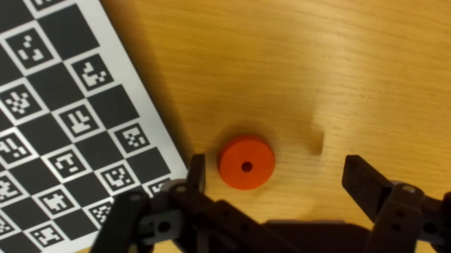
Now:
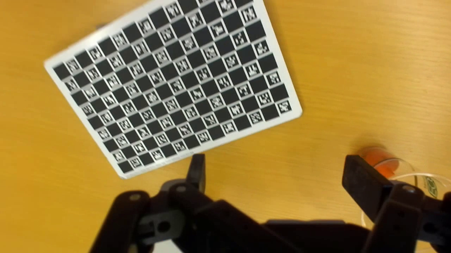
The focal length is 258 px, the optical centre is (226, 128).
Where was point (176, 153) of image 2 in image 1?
out of view
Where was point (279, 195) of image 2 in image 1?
out of view
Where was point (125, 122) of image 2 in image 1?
out of view
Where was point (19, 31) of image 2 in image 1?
out of view
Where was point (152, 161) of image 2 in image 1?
out of view
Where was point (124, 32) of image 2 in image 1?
out of view
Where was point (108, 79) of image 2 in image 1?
out of view
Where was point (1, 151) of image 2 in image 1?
out of view
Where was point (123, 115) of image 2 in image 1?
out of view
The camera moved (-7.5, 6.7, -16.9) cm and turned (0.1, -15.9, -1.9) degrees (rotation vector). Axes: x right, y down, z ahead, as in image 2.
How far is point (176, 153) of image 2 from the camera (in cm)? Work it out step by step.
In image 1: out of view, so can't triangulate
Depth by eye ≈ 39.0 cm
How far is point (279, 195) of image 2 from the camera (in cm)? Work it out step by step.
In image 1: out of view, so can't triangulate
Depth by eye ≈ 39.4 cm
